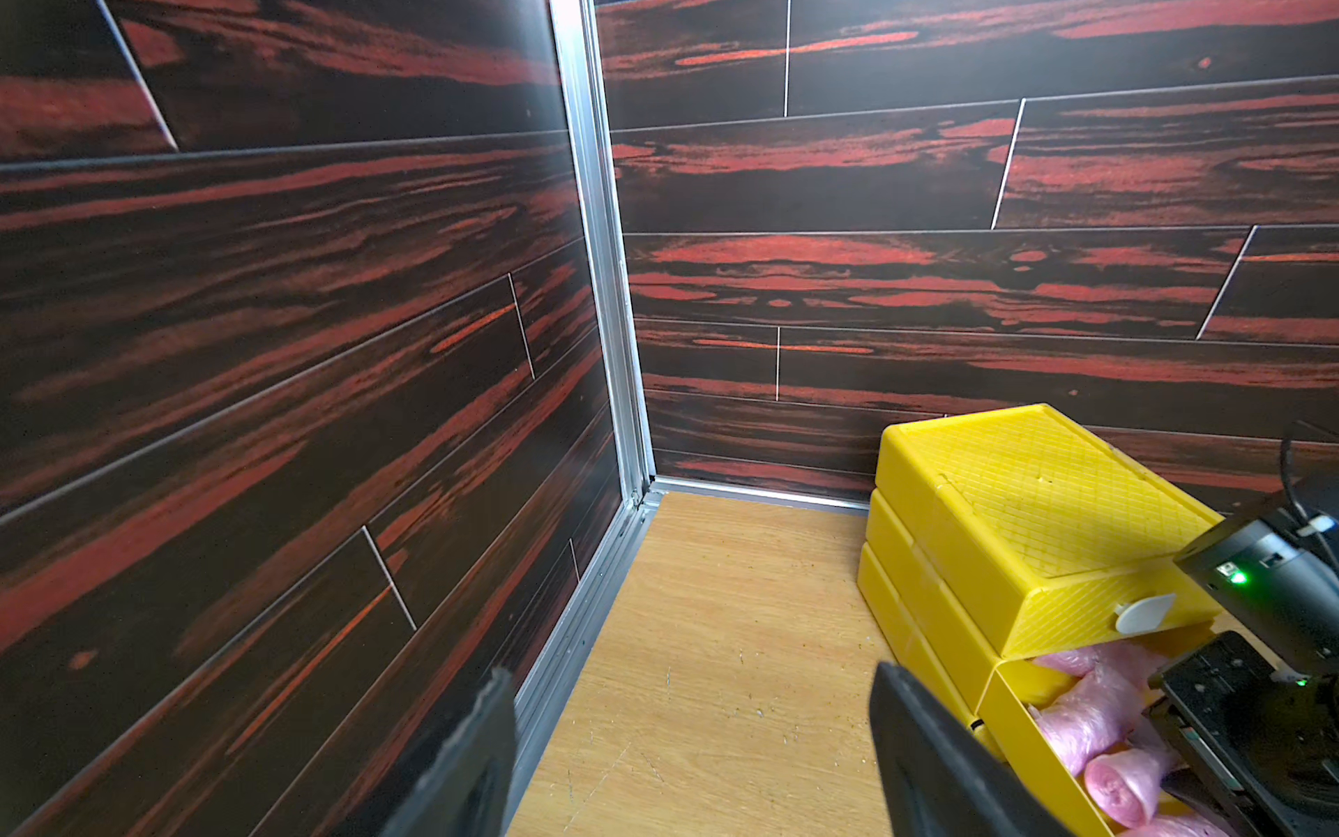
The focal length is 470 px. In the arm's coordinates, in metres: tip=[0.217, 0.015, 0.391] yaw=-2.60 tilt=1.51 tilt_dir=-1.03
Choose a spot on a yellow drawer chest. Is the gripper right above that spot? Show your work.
Yellow drawer chest: at (1043, 492)
Going straight down, the gripper lands: below the image
Gap right in the image ≈ 0.287 m
Gap up in the image ≈ 0.249 m
Image right, in the arm's axes = (cos(yaw), sin(yaw)) = (cos(-2.60), sin(-2.60)) = (-0.857, -0.516)
Image up, in the arm's axes = (-sin(yaw), cos(yaw)) = (0.516, -0.857)
Move = gap right * image right + gap up * image up = 0.287 * (-0.857, -0.516) + 0.249 * (0.516, -0.857) = (-0.117, -0.361) m
New position = tip + move = (0.217, 0.015) + (-0.117, -0.361) = (0.100, -0.346) m
Length of the move = sqrt((-0.117)^2 + (-0.361)^2) = 0.379 m
Lined up (within 0.02 m)? 0.379 >= 0.02, so no
